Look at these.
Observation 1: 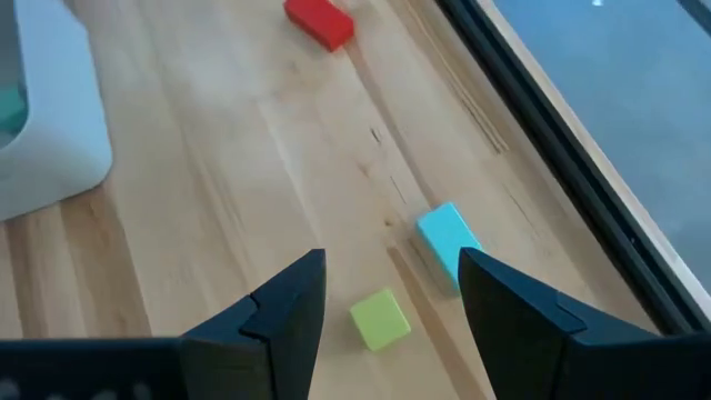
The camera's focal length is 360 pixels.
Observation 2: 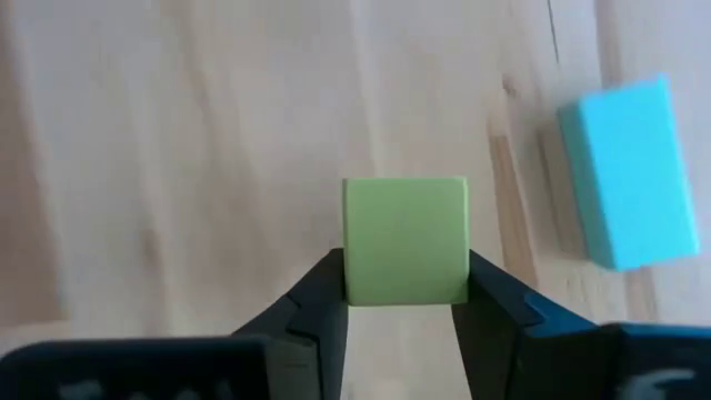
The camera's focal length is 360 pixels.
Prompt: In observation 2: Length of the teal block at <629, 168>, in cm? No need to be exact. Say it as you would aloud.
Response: six centimetres

